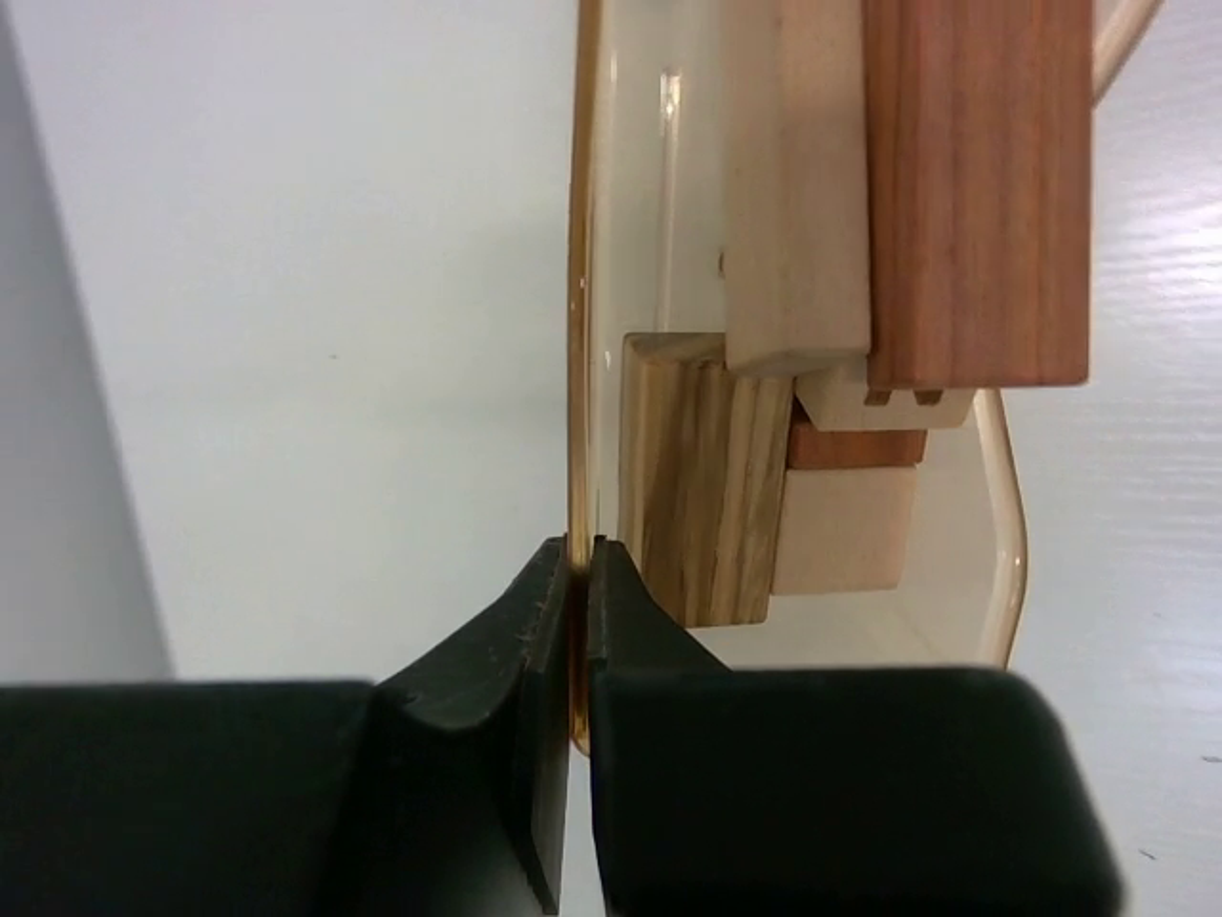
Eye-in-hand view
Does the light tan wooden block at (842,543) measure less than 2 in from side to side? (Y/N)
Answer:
Y.
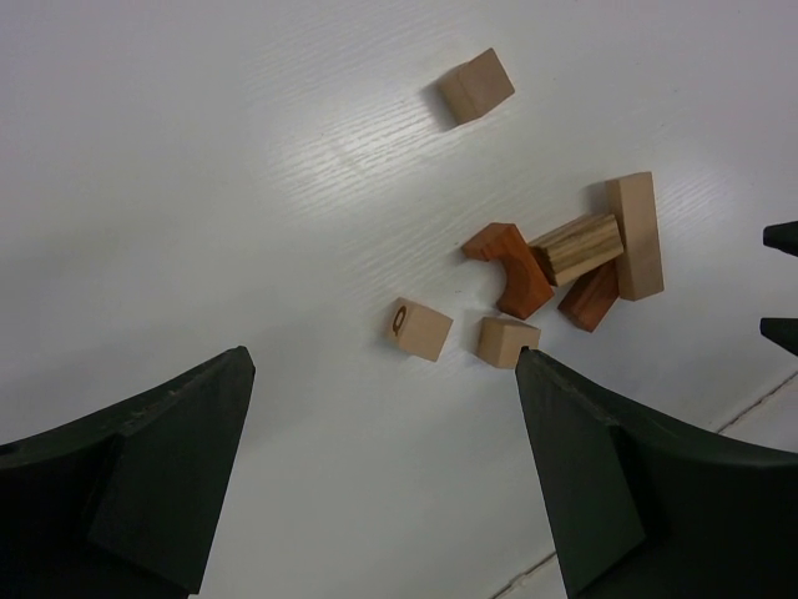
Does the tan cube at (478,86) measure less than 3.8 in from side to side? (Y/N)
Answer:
Y.
